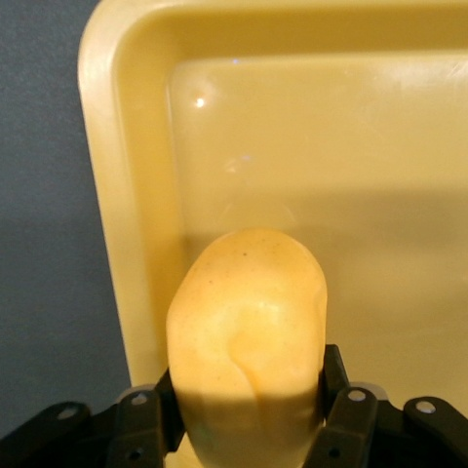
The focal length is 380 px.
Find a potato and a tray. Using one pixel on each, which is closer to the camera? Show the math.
Potato: at (247, 321), depth ≈ 11.2 cm
Tray: at (411, 136), depth ≈ 17.4 cm
Depths: 11.2 < 17.4
Closer to the camera: potato
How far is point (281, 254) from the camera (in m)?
0.13
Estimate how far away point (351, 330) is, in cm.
19.5
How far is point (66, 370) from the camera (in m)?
0.19
